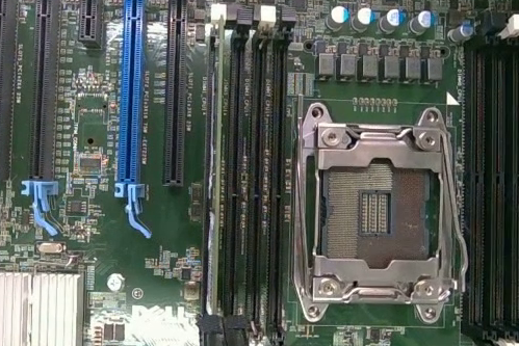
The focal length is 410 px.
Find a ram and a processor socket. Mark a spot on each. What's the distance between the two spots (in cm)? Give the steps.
Ram: at (211, 171), depth ≈ 19.2 cm
Processor socket: at (377, 207), depth ≈ 19.6 cm
Difference across the image ≈ 8.1 cm
Depth difference = 19.6 - 19.2 = 0.4 cm
Total distance = √(difference across the image² + depth difference²) = √(8.1² + 0.4²) = 8.1 cm
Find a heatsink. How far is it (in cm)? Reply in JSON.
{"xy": [28, 319], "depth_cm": 18.3}
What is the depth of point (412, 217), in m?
0.196
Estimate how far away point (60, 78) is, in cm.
19.8
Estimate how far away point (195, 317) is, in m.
0.195
